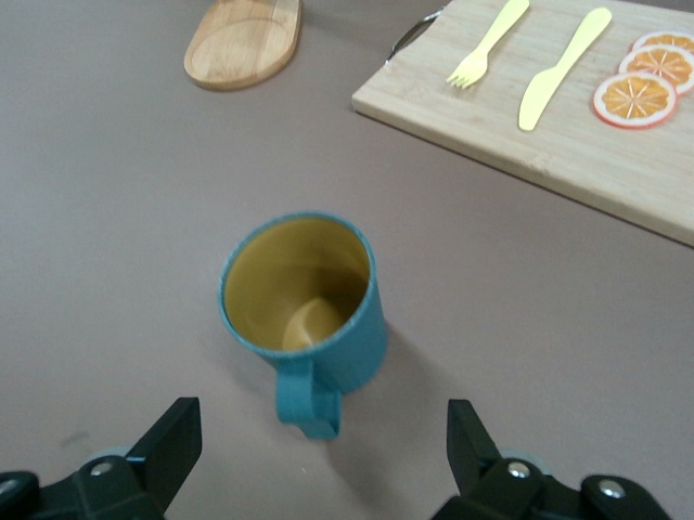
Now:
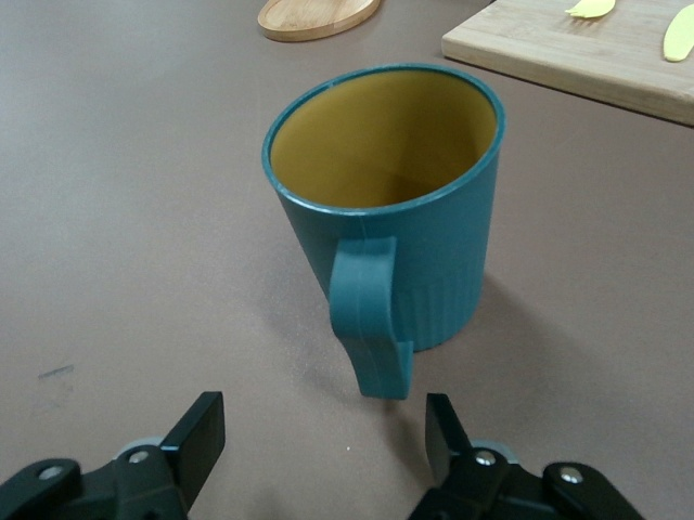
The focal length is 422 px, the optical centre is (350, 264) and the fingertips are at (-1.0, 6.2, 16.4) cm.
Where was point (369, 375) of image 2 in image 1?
[309, 432]
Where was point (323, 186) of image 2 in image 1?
[264, 293]
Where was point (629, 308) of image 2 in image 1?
[489, 350]
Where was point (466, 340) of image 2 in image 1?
[379, 380]
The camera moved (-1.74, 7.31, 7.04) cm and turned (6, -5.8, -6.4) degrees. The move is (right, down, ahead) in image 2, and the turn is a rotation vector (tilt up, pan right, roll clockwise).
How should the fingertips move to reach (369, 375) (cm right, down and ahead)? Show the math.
Match in image 1: (309, 432)
Lens distortion: small
Corrected for the turn = (309, 432) rotated by (-6, 5.8, 6.4) degrees = (329, 481)
Disparity in y = 481 - 375 = 106 px
Pixels from centre = 481 - 264 = 217 px
Depth = (focal length * move down - pixels from centre * move ahead) / disparity = (422 * 7.31 - 217 * 7.04) / 106 = (3084.82 - 1527.68) / 106 = 1557.14 / 106 = 14.7 cm
Right of the camera = (x - centre x) * depth / focal length = (369 - 350) * 14.7 / 422 = 0.7 cm
Down from the camera = (y - centre y) * depth / focal length = (375 - 264) * 14.7 / 422 = 3.9 cm
Offset = (right, down, depth) - fingertips = (0.7, 3.9, 14.7) - (-1.0, 6.2, 16.4) = (1.7, -2.3, -1.7) cm
Between the fingers? no
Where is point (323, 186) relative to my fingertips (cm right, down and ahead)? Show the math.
Match in image 1: (264, 293)
Lens distortion: small
Corrected for the turn = (264, 293) rotated by (-6, 5.8, 6.4) degrees = (302, 330)
Disparity in y = 330 - 186 = 144 px
Pixels from centre = 330 - 264 = 66 px
Depth = (focal length * move down - pixels from centre * move ahead) / disparity = (422 * 7.31 - 66 * 7.04) / 144 = (3084.82 - 464.64) / 144 = 2620.18 / 144 = 18.2 cm
Right of the camera = (x - centre x) * depth / focal length = (323 - 350) * 18.2 / 422 = -1.2 cm
Down from the camera = (y - centre y) * depth / focal length = (186 - 264) * 18.2 / 422 = -3.4 cm
Offset = (right, down, depth) - fingertips = (-1.2, -3.4, 18.2) - (-1.0, 6.2, 16.4) = (-0.2, -9.6, 1.8) cm
Between the fingers? no
